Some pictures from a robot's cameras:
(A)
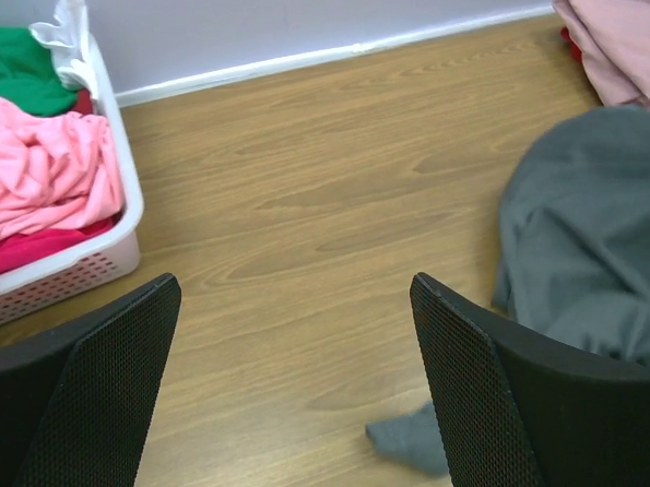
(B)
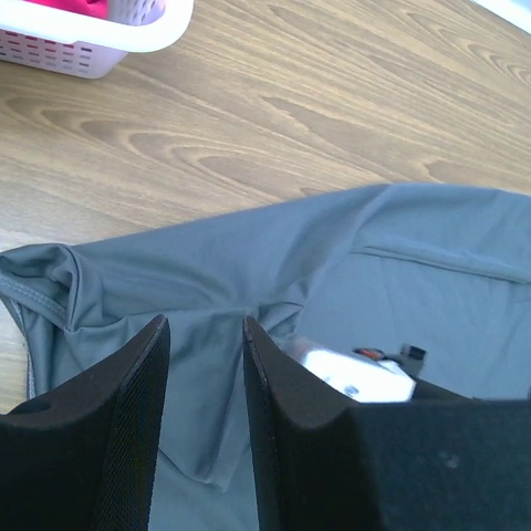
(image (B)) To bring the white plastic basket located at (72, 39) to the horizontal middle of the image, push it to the right.
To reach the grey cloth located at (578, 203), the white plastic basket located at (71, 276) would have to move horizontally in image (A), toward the right.
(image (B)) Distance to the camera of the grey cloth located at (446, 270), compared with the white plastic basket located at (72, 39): farther.
